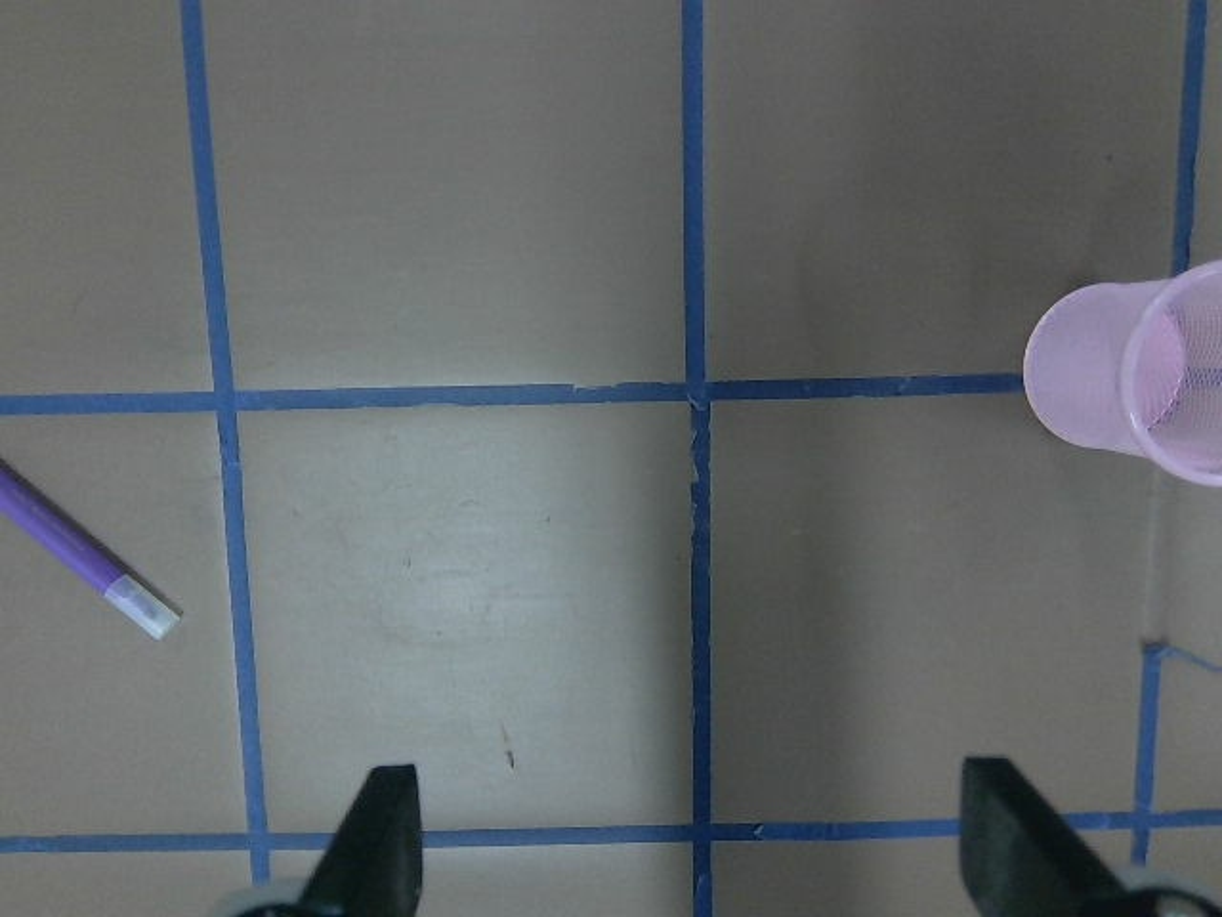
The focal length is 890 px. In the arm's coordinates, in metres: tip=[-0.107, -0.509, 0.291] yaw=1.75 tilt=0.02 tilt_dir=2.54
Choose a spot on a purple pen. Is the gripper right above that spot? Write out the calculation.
Purple pen: at (23, 505)
Spot straight below the gripper: (637, 515)
Gap right in the picture: about -0.313 m
Gap up in the picture: about 0.014 m
Picture right, in the arm's axes = (cos(yaw), sin(yaw)) = (cos(1.75), sin(1.75)) = (-0.178, 0.984)
Picture up, in the arm's axes = (-sin(yaw), cos(yaw)) = (-0.984, -0.178)
Move = gap right * picture right + gap up * picture up = -0.313 * (-0.178, 0.984) + 0.014 * (-0.984, -0.178) = (0.042, -0.310) m
New position = tip + move = (-0.107, -0.509) + (0.042, -0.310) = (-0.065, -0.819) m
Length of the move = sqrt(0.042^2 + (-0.310)^2) = 0.313 m
Lined up (within 0.02 m)? 0.313 >= 0.02, so no
